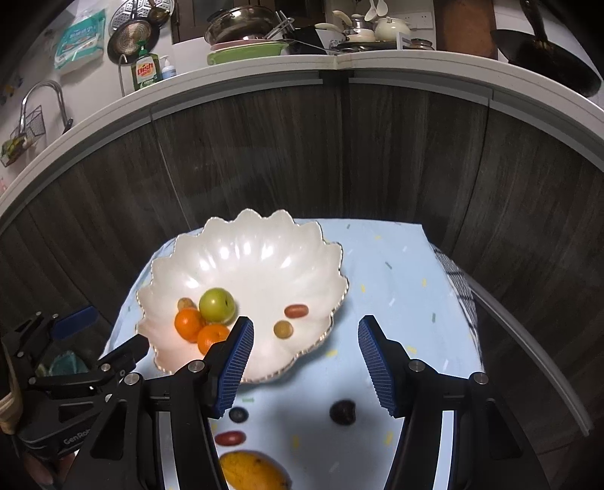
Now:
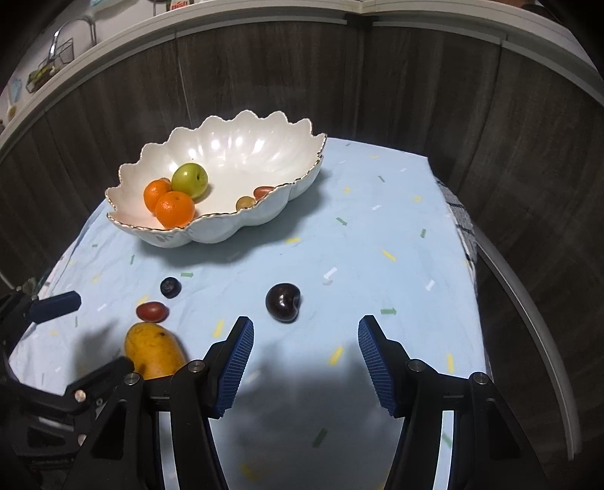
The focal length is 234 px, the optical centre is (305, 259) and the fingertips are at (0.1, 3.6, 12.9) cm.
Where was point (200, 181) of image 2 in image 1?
[229, 306]
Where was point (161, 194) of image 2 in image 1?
[196, 328]
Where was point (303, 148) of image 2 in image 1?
[316, 256]
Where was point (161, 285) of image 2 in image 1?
[229, 415]
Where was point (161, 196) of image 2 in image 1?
[199, 332]
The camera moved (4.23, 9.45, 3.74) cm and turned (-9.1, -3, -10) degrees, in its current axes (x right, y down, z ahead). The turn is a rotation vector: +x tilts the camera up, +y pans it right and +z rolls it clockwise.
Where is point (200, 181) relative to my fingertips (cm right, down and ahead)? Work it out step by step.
In image 1: (229, 306)
Lens distortion: too large to triangulate
Depth ≈ 25.2 cm
Right of the camera ≈ -12.8 cm
Down from the camera ≈ -9.6 cm
From the fingertips = (right, down, depth) - fingertips = (-12.8, -9.6, 25.2) - (0.1, 3.6, 12.9) = (-12.9, -13.2, 12.3) cm
Would closing now pinch that exact spot? no
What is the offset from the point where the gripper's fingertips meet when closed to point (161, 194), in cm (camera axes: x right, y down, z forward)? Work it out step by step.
In image 1: (196, 328)
Lens distortion: too large to triangulate
Depth ≈ 23.2 cm
Right of the camera ≈ -17.3 cm
Down from the camera ≈ -7.9 cm
From the fingertips = (right, down, depth) - fingertips = (-17.3, -7.9, 23.2) - (0.1, 3.6, 12.9) = (-17.4, -11.5, 10.3) cm
Would closing now pinch that exact spot? no
